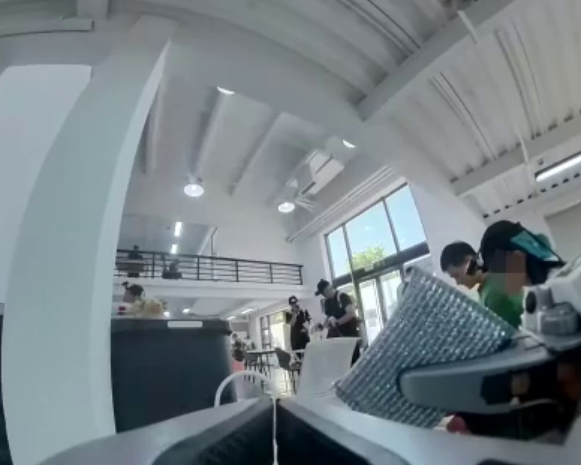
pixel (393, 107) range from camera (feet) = 5.4
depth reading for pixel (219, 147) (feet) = 17.7
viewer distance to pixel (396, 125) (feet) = 6.7
